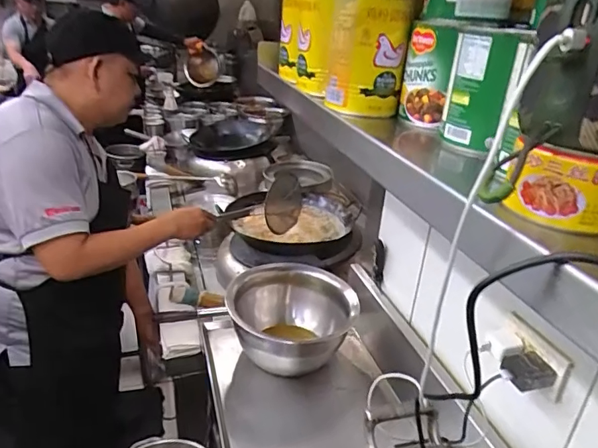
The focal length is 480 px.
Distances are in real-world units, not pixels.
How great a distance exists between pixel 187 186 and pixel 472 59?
2053mm

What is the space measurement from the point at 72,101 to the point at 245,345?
0.675 m

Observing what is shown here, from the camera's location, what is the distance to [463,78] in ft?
1.564

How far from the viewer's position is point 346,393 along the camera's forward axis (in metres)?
1.054

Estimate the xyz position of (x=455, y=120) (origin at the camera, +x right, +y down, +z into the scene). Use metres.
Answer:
(0.163, -0.107, 0.495)

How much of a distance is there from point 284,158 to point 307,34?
1974 mm

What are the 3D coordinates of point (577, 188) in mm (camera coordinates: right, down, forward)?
(180, -23, 305)

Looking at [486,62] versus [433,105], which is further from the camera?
[433,105]

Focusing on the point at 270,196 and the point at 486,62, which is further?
the point at 270,196

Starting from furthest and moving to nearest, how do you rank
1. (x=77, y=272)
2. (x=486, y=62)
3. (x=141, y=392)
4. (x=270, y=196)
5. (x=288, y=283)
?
(x=141, y=392)
(x=270, y=196)
(x=288, y=283)
(x=77, y=272)
(x=486, y=62)

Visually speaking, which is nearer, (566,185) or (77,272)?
(566,185)

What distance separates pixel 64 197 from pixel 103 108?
0.987 ft

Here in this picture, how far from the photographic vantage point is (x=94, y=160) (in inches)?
42.49

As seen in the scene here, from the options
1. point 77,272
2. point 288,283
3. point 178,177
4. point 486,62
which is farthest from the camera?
point 178,177

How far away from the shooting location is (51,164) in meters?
0.966

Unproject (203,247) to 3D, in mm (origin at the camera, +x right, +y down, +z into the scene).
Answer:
(-389, 95, 1942)

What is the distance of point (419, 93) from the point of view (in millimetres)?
570

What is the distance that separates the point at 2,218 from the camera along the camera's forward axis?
0.941 metres

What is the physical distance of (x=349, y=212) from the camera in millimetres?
1745

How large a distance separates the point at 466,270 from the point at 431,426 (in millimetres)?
337

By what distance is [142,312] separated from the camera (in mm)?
1290

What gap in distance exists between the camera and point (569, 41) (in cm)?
27.1

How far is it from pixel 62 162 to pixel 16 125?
0.117 meters
